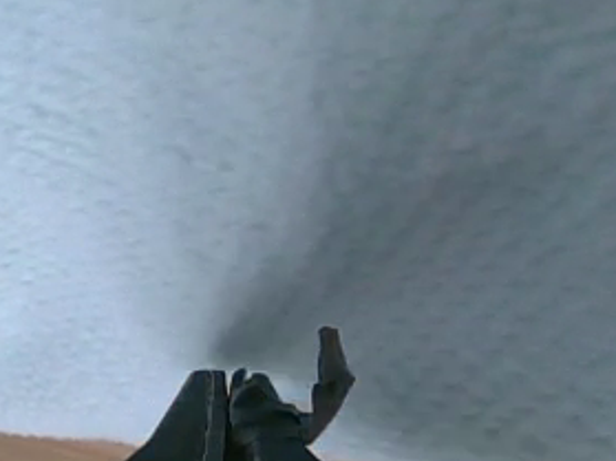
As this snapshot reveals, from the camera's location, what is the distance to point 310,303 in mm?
149

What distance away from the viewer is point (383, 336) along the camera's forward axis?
0.144 m

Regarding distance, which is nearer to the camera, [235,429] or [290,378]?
[235,429]

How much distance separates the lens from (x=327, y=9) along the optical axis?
0.112 meters

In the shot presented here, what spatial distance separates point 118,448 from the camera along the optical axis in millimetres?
235

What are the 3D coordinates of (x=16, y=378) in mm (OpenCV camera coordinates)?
(-82, 41, 235)

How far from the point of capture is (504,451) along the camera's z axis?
0.145m

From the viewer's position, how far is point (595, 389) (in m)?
0.129

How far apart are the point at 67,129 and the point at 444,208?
2.76 inches

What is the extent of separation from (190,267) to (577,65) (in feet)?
0.269

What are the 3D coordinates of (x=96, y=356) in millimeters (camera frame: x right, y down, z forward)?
(-50, 30, 201)

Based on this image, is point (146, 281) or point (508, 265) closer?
point (508, 265)

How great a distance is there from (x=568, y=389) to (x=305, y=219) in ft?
0.155

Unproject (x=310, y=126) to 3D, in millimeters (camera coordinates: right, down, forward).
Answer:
(0, -15, 125)

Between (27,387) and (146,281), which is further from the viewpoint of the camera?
(27,387)

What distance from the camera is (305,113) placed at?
4.89 inches

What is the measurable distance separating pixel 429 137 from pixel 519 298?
1.08 inches

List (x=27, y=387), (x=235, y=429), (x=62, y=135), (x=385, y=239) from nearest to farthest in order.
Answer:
(x=235, y=429) → (x=385, y=239) → (x=62, y=135) → (x=27, y=387)

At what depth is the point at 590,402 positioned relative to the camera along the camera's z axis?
0.428 ft

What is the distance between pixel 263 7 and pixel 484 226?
0.042 meters

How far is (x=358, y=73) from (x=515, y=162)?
2.3 centimetres

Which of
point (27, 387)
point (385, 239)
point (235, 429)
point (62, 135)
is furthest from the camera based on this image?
point (27, 387)

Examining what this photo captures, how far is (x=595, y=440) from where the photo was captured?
135 mm
